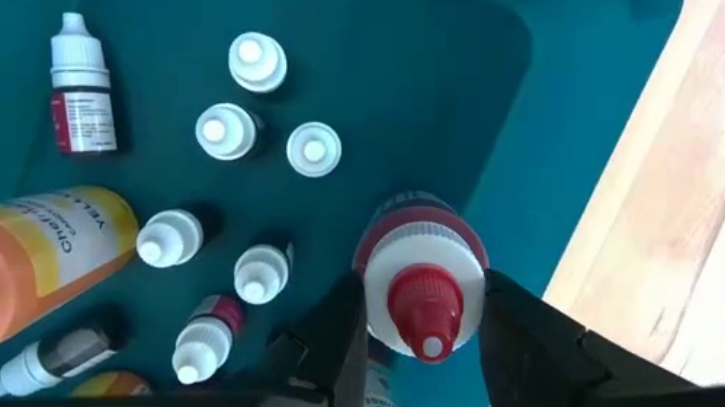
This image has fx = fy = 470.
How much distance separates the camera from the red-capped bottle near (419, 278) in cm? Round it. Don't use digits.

ten centimetres

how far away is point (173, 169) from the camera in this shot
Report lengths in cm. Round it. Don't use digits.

nineteen centimetres

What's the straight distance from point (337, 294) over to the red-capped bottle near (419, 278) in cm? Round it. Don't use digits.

two centimetres

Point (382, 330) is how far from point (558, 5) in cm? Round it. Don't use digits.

fourteen centimetres

